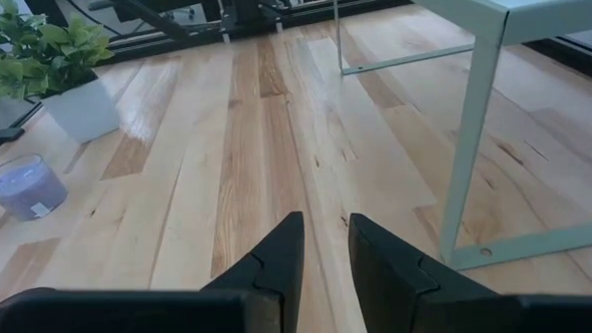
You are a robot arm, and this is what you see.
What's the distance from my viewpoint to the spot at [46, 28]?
33.0 centimetres.
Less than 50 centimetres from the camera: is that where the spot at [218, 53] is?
No.
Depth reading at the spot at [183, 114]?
43.6 centimetres.
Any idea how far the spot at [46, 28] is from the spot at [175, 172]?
19.5 centimetres.
